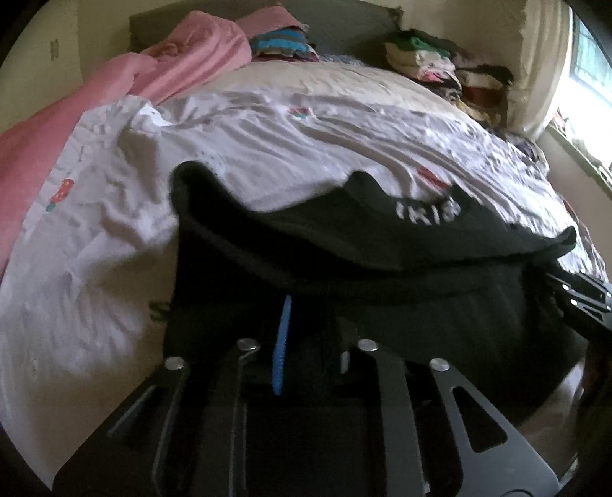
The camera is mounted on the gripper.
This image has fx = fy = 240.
- Depth estimate for the spot at 110,160, please. (Unit: mm)
- 274 millimeters
- Need depth of the black shirt at 382,249 from the camera. (Unit: mm)
- 168 millimeters
- Compared with the spot at 493,153, is the spot at 277,348 closer to the camera? (yes/no)
- yes
- Distance of the spot at 309,95 from the lens (mm)?
- 443 millimeters
- distance camera the spot at 230,84
(Unit: mm)
- 627 millimeters
- Depth estimate for the spot at 203,312, please. (Unit: mm)
- 125 millimeters
